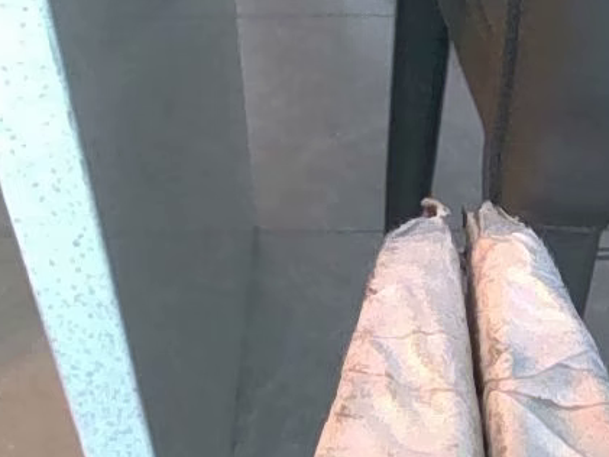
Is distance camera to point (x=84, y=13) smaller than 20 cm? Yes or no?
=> no
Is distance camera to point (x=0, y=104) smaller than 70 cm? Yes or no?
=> yes
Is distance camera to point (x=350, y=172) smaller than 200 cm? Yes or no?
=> yes
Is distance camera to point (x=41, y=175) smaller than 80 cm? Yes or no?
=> yes
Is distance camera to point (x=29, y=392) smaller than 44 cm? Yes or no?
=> no
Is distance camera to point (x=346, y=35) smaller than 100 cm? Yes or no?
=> no
